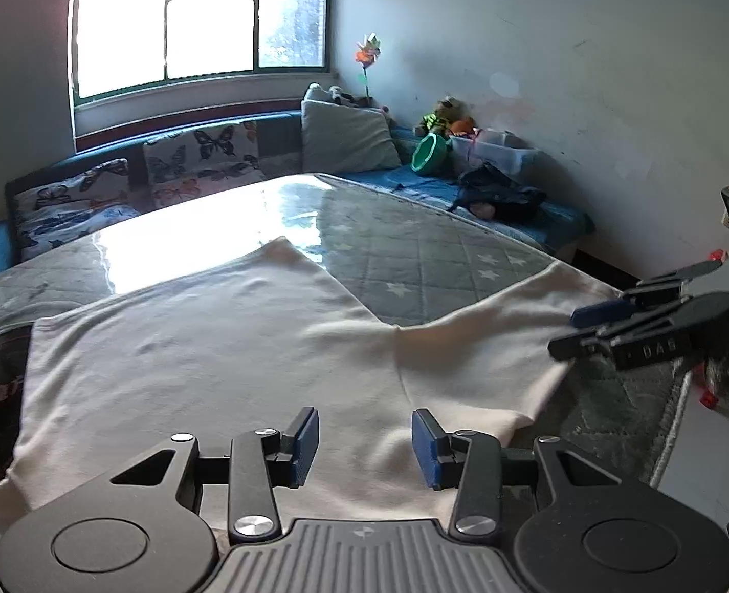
Give the pixel coordinates of the cream long-sleeved garment.

<220, 354>

Can you see a sofa? Reply YES or NO.

YES

Where in the image can you see a grey pillow?

<348, 136>

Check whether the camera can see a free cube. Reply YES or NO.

NO

